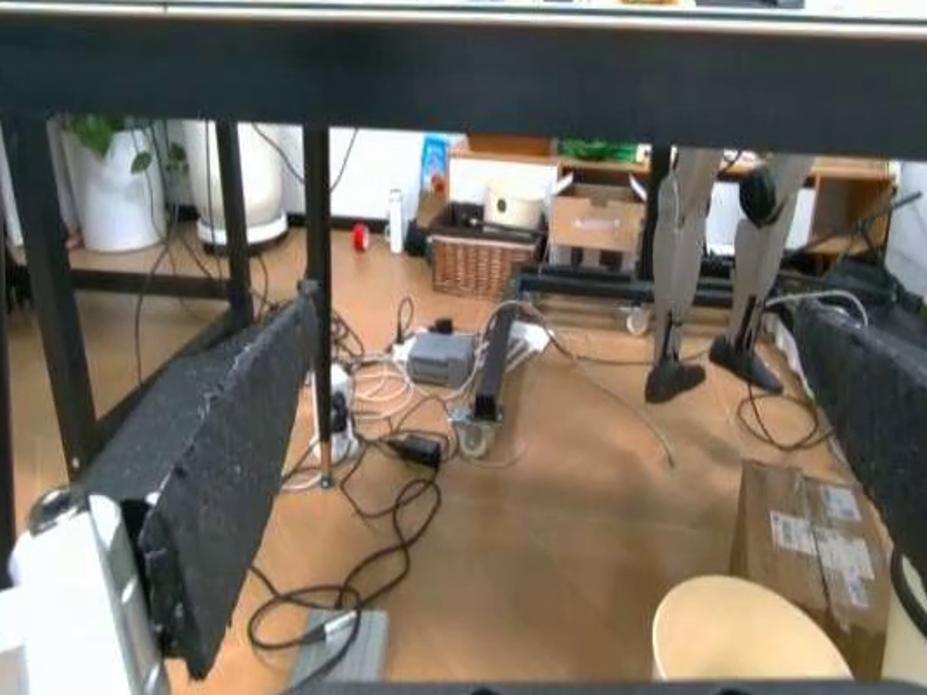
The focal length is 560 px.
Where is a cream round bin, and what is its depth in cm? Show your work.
Position in the image: (719, 626)
Edges: (653, 628), (816, 626)
Size in the image = sqrt((816 - 653)^2 + (628 - 626)^2) = 163 px
Real size: about 20.0 cm
Depth = focal length * real size / size in the image = 560 * 20.0 / 163 = 68.7 cm
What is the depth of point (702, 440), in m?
1.47
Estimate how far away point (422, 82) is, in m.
0.27
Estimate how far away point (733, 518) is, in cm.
123.7
